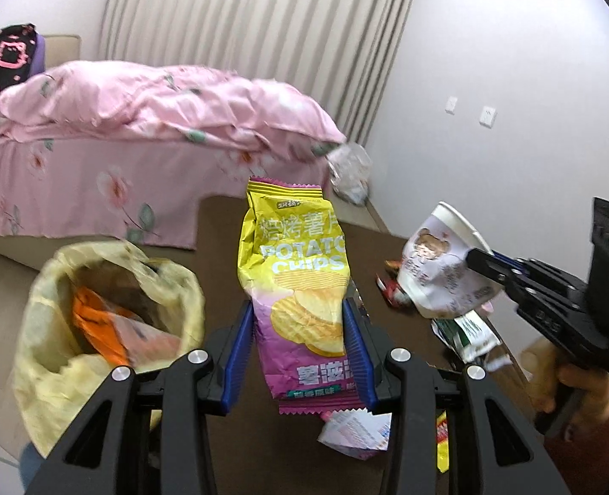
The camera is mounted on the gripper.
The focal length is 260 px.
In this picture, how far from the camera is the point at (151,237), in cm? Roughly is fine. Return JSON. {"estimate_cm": 55}
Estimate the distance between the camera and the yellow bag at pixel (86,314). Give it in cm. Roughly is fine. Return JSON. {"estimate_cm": 20}
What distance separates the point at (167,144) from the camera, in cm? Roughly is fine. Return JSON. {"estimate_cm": 44}
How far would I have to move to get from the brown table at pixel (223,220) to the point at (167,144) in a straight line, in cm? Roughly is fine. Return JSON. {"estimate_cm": 23}
